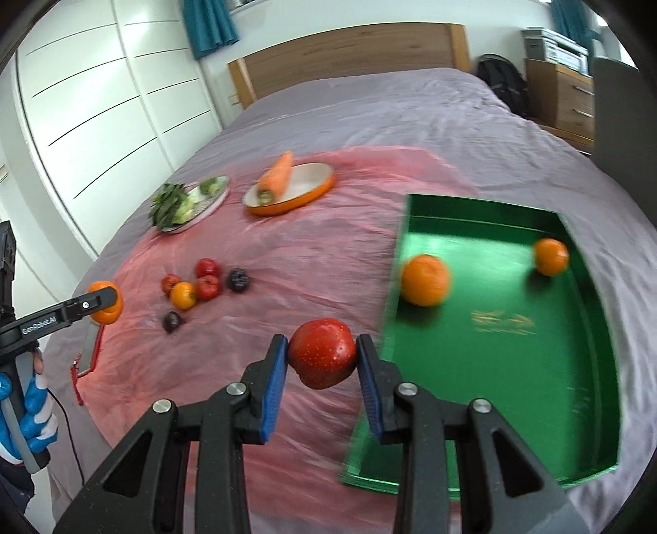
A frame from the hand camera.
**11cm — is the point at x=350, y=258 closer than that to the camera?**
No.

**i need the depth for the shallow green metal tray at x=492, y=349
A rough figure will do.**
17cm.

**Roughly how far is the shallow green metal tray at x=492, y=349 from the glossy red apple at x=322, y=353 in the actual scene? A rough figure will do.**
16cm.

**Which of the glossy red apple at x=322, y=353 and the point at x=465, y=205 is at the greater distance from the camera?**
The point at x=465, y=205.

**what is distance between the point at x=511, y=304 and the point at x=158, y=153
A rough figure will do.**
159cm.

**Report the depth value at the point at x=510, y=324. A rough figure will do.**
17cm.

**Tell me how far into the scene the point at x=230, y=294 sits, measured from the camera. A rough figure will do.**
28cm.

